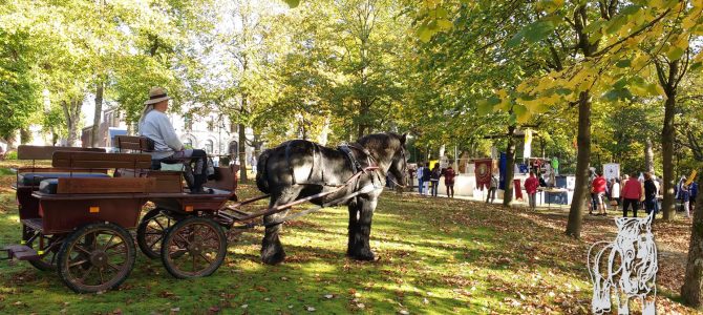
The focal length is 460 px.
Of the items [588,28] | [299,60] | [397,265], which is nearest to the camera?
[588,28]

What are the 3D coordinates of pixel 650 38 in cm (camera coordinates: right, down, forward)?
(277, -110, 429)

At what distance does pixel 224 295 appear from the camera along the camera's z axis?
5.46 m

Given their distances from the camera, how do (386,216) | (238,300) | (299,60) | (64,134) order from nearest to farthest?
(238,300), (386,216), (299,60), (64,134)

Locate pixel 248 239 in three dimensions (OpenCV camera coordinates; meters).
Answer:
(-1.99, 1.58, 8.89)

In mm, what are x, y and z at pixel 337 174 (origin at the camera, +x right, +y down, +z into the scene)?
(-224, 273, 7305)

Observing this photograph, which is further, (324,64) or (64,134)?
(64,134)

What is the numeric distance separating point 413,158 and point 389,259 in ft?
186

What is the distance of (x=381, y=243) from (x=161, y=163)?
500 cm

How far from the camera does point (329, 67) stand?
26.6m

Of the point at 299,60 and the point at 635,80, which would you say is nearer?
the point at 635,80

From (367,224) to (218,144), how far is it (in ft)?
240

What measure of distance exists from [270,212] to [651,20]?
4.88 metres

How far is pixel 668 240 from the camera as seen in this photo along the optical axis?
13.7m

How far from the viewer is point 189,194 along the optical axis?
5.77 m

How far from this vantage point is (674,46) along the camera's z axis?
13.8 feet

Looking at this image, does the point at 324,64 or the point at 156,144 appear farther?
the point at 324,64

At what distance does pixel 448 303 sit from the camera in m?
6.02

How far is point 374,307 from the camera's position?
18.3 ft

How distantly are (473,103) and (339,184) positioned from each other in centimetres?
701

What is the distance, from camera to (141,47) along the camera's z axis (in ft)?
88.6

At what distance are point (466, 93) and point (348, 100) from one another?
11.5m

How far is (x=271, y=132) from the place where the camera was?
111 feet
